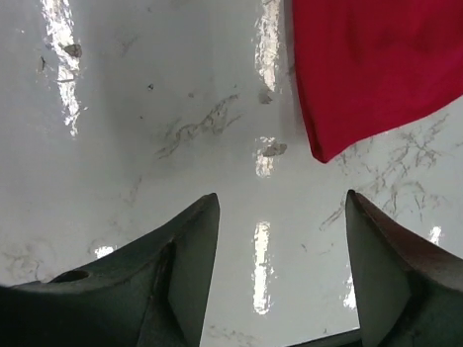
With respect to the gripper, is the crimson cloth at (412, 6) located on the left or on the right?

right

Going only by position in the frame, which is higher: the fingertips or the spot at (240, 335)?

the fingertips

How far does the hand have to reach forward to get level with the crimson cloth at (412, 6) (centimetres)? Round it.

7

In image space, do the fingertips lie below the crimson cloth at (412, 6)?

yes

